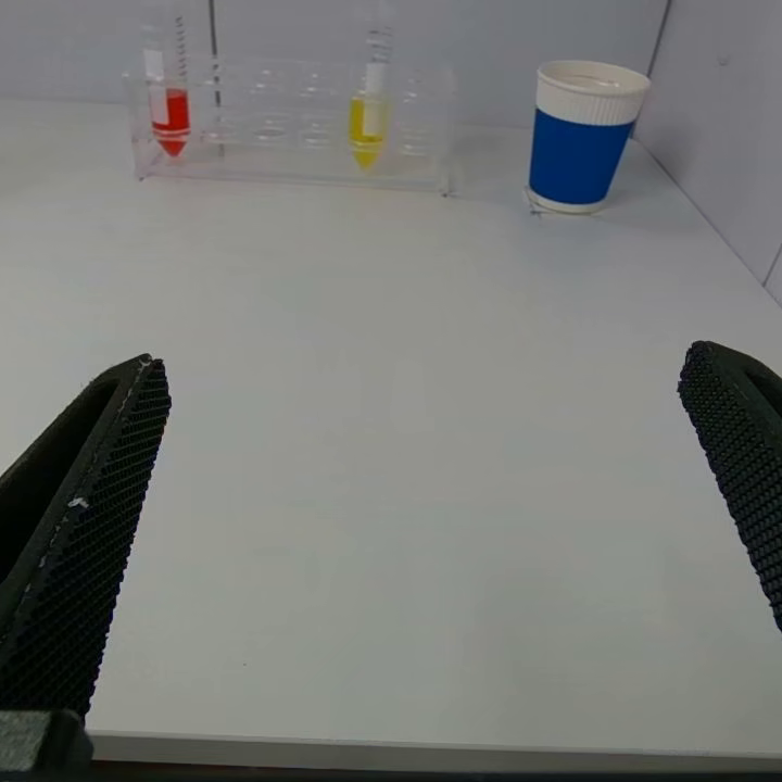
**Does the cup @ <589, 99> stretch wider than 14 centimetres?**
No.

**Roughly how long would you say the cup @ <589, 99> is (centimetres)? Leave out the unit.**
11.1

